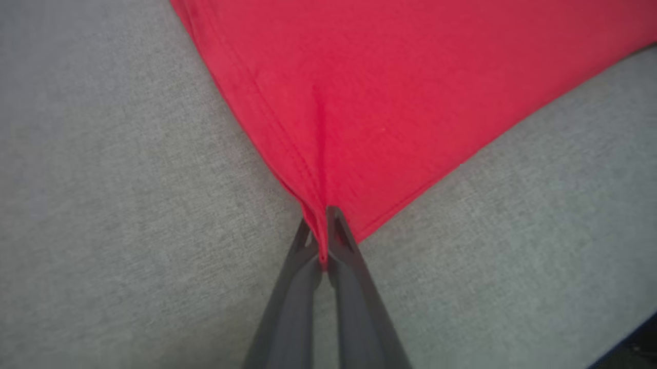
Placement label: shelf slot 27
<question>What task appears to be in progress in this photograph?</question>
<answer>Manipulating a piece of fabric</answer>
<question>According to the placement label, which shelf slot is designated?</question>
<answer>The designated shelf slot is 27.</answer>
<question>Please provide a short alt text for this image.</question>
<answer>A dark two-fingered gripper meets the corner of a red cloth on a grey surface.</answer>
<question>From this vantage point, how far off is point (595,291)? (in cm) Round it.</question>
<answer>It's roughly 12 cm from the lens.</answer>
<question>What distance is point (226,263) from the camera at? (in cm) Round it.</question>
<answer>Looks like 11 cm.</answer>
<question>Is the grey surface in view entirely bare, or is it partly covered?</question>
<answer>The grey surface is partly covered.</answer>
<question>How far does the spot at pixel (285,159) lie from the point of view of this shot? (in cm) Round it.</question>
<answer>Looks like 12 cm.</answer>
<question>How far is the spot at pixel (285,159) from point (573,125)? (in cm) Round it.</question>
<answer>roughly 16 cm</answer>
